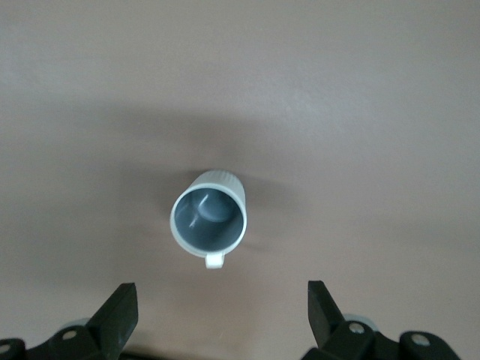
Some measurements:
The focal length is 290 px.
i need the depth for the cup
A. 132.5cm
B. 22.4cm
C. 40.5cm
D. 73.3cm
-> C
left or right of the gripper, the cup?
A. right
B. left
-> B
